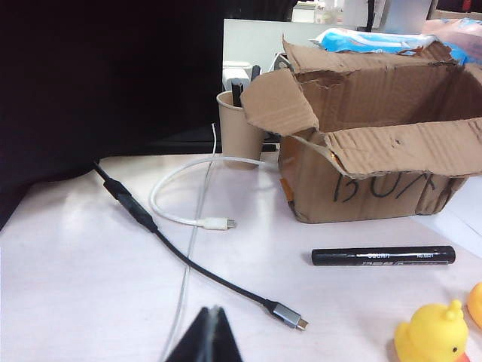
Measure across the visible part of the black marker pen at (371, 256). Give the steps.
Actual size ≈ 14.0 cm
Edges: (311, 257), (455, 255)
Apparent size = √((455 - 311)² + (257 - 255)²) = 144 px
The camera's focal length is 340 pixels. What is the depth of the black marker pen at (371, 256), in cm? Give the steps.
Distance = focal length × actual size / apparent size = 340 × 14.0 / 144 = 33.1 cm
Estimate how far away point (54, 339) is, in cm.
24.5
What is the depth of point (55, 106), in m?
0.315
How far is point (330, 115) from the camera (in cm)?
40.4
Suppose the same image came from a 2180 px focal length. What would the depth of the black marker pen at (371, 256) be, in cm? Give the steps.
Distance = focal length × actual size / apparent size = 2180 × 14.0 / 144 = 211.9 cm
